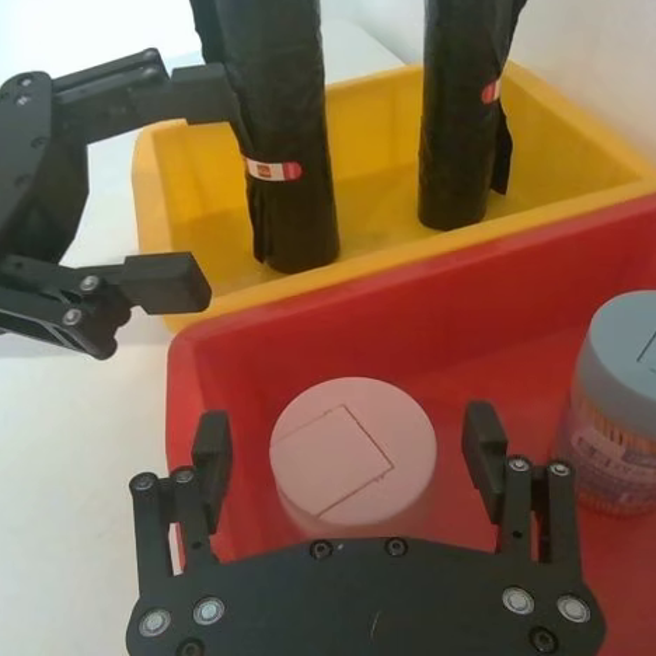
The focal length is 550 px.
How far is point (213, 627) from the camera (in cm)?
10.3
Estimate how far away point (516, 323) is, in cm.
26.1
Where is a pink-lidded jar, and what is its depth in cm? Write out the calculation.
Position in the image: (353, 453)
Opposite edges: (269, 457), (436, 457)
Size in pixels = 436 - 269 = 167 px
Physical size ≈ 4.8 cm
Depth = focal length * physical size / size in pixels = 550 * 4.8 / 167 = 15.8 cm
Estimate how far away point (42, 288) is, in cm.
14.4
